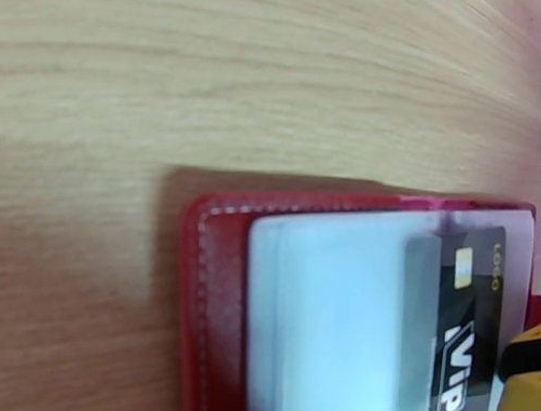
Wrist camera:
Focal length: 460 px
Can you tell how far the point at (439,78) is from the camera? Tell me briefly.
That's 12.8 cm.
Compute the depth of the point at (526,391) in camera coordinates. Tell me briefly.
The point at (526,391) sits about 10.8 cm away.
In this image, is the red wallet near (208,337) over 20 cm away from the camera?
no
